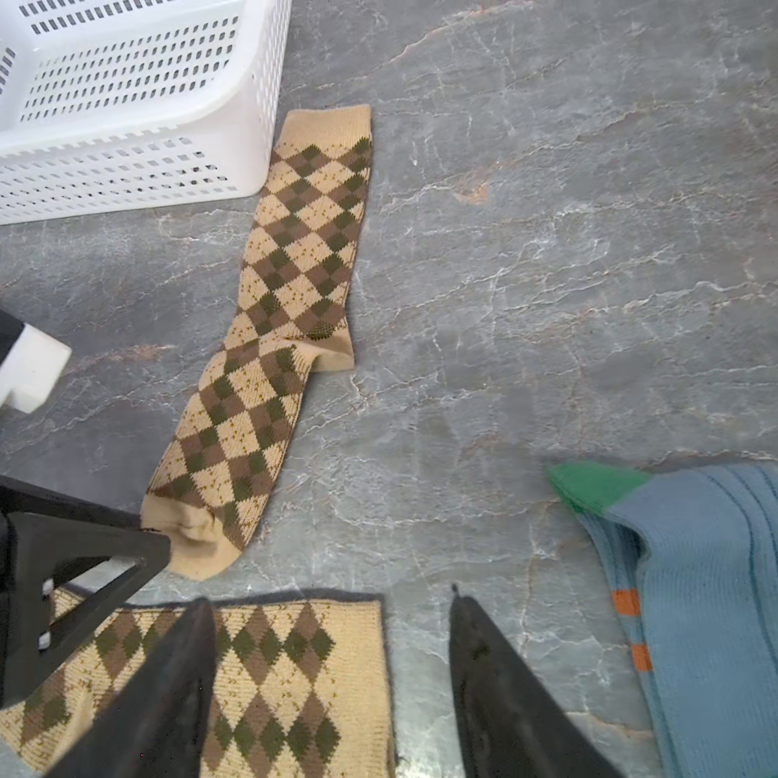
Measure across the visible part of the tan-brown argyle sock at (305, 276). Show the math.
Actual size ≈ 31.0 cm
Edges: (194, 578), (368, 108)
Size in pixels = √((368 − 194)² + (578 − 108)²) = 501 px
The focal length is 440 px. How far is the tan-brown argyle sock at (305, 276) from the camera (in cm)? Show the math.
Depth = focal length × actual size ÷ size in pixels = 440 × 31.0 ÷ 501 = 27.2 cm
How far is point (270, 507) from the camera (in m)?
0.249
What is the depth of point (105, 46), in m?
0.407
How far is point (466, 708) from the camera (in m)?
0.085
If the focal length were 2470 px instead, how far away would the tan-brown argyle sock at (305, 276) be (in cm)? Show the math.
Depth = focal length × actual size ÷ size in pixels = 2470 × 31.0 ÷ 501 = 152.8 cm
